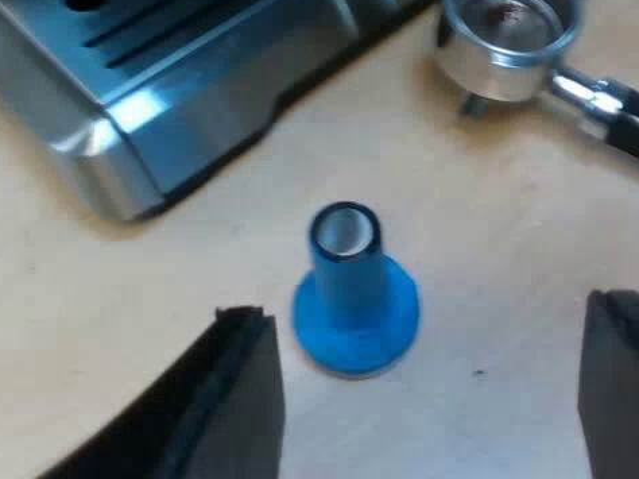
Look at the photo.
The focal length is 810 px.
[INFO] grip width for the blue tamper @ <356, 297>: 2in.
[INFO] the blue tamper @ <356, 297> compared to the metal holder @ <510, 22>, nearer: The blue tamper.
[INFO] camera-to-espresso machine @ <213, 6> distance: 14in.
